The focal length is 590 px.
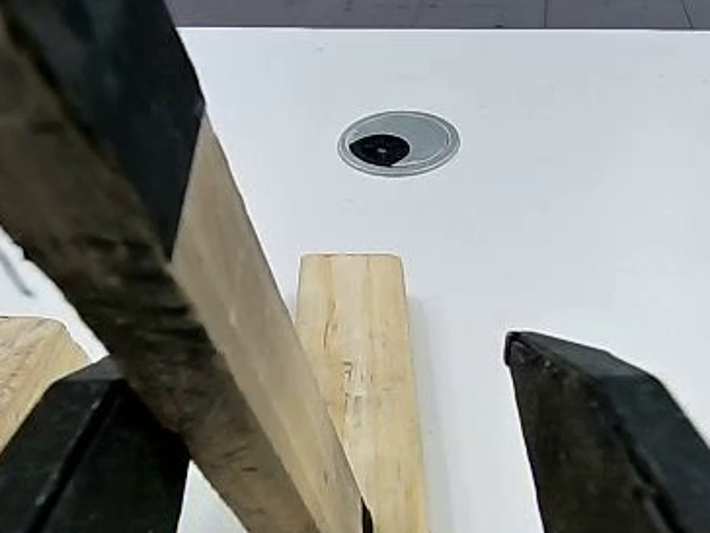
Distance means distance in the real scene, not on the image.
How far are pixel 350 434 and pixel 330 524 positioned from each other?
61 millimetres

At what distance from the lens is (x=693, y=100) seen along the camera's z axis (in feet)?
0.98

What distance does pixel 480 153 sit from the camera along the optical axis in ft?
0.92

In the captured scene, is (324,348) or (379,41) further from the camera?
(379,41)

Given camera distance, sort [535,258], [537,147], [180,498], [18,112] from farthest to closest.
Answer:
[537,147]
[535,258]
[180,498]
[18,112]

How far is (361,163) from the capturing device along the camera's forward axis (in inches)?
11.17

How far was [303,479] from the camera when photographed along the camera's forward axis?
0.08 m

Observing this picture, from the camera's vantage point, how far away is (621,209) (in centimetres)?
24.2

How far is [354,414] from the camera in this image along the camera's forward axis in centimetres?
15.6

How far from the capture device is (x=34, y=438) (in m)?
0.06

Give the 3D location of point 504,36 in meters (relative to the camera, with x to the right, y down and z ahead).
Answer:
(0.089, -0.137, 0.367)

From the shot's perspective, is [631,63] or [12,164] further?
[631,63]

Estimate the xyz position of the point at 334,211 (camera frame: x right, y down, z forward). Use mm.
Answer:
(-9, -23, 258)

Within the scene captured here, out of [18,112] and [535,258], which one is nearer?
[18,112]

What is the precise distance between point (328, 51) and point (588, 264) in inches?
8.89

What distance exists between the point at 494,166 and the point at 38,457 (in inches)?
9.53

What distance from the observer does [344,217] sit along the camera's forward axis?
0.26 metres

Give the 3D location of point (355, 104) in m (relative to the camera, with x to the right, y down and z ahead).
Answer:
(0.001, -0.086, 0.325)

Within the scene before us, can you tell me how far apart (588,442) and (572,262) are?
16.5 centimetres

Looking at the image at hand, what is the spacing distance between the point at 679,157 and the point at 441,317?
14.3 cm

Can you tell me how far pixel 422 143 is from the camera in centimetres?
29.2

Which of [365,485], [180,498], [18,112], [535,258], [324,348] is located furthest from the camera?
[535,258]
